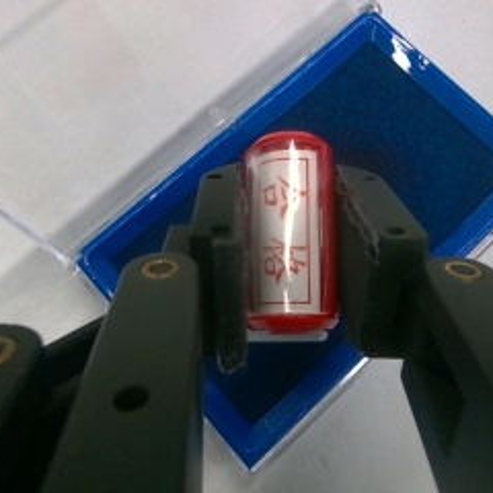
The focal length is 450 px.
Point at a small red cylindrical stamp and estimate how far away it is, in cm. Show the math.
Pixel: (288, 169)
Edge pixels: (287, 132), (291, 331)
Size in the image = sqrt((291 - 287)^2 + (331 - 132)^2) = 199 px
Real size ≈ 4.7 cm
Distance from the camera = focal length * real size / size in the image = 450 * 4.7 / 199 = 10.6 cm
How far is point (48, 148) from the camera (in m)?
0.16
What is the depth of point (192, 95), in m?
0.17
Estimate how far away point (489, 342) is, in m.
0.06
